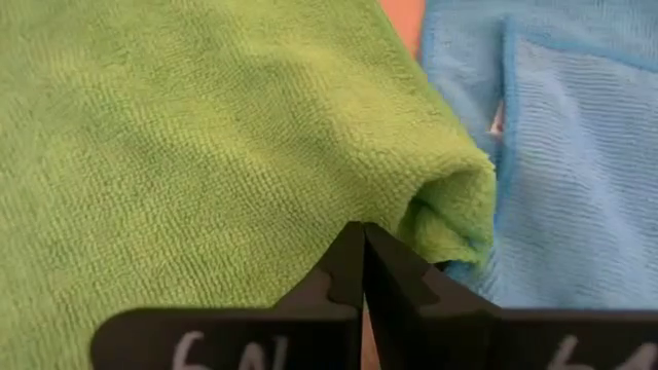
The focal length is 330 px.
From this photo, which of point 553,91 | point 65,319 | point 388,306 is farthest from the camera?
point 553,91

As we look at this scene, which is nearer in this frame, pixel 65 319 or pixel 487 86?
pixel 65 319

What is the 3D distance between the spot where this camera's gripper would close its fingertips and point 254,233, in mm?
36

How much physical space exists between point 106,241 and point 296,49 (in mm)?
96

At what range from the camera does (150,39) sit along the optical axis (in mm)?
130

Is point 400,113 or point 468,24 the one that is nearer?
point 400,113

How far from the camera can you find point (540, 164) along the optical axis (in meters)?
0.120

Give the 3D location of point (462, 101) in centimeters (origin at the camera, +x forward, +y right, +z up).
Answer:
(12.8, 5.2, 3.2)

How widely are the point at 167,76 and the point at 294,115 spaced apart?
0.054 meters

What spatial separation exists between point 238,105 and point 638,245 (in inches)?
5.97

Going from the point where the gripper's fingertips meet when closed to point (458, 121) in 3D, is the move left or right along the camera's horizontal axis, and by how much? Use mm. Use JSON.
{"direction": "right", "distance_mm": 35}

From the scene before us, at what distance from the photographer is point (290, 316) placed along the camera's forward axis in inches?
1.37

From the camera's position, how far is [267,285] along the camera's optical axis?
0.110 meters

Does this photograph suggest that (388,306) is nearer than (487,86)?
Yes

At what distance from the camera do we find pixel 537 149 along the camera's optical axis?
0.397 ft

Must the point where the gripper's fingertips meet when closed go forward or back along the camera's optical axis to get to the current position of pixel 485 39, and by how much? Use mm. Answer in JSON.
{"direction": "forward", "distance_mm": 26}

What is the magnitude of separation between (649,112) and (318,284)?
149mm

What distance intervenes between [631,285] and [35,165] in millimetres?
210

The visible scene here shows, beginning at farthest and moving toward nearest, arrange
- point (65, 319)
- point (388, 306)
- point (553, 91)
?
point (553, 91), point (65, 319), point (388, 306)

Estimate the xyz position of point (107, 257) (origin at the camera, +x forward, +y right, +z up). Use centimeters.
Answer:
(11.0, -7.4, -2.4)

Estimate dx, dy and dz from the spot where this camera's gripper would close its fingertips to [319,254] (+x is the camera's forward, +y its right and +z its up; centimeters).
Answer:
(0.2, -1.4, -0.5)

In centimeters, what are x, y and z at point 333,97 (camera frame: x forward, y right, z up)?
(11.5, 0.2, 3.0)

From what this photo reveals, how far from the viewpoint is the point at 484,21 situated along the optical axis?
137 millimetres

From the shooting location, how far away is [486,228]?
0.349ft

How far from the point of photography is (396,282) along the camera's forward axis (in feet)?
0.217

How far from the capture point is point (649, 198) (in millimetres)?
120

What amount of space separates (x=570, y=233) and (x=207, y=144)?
13.1 cm
